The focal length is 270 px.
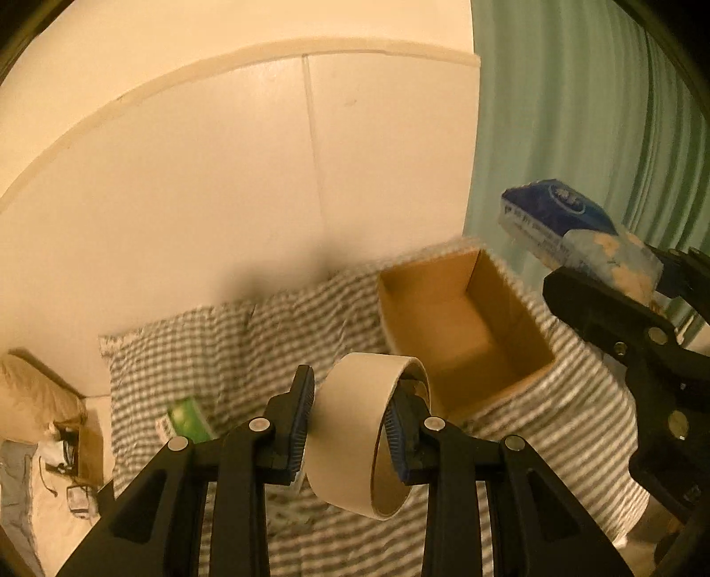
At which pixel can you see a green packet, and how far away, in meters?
(189, 420), 0.306 meters

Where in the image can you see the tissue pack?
[573,222]

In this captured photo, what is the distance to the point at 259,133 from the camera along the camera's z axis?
32.4cm

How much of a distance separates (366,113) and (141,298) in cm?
51.4

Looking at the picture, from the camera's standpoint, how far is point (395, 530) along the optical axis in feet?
0.699

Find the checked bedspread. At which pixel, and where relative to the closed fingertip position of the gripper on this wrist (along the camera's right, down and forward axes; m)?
[222, 337], offset (-0.213, 0.024, 0.307)

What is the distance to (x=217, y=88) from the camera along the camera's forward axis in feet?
0.833

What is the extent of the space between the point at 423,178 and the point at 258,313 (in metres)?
0.393

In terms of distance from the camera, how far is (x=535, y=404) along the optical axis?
322 mm

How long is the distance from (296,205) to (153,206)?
238 mm

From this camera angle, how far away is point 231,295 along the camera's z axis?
0.497 meters

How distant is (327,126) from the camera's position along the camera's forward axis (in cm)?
34.9

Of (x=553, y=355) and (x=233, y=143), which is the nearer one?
(x=553, y=355)

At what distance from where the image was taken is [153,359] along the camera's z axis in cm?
38.3

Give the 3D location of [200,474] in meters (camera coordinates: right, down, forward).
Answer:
(-0.044, 0.052, 0.063)

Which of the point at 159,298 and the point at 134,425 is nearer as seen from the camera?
the point at 134,425

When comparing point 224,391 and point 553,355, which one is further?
point 224,391

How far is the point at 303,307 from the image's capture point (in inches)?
18.93

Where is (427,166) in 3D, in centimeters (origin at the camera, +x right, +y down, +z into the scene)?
(15.1, -25.4, 44.5)

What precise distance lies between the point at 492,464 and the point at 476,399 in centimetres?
33.5
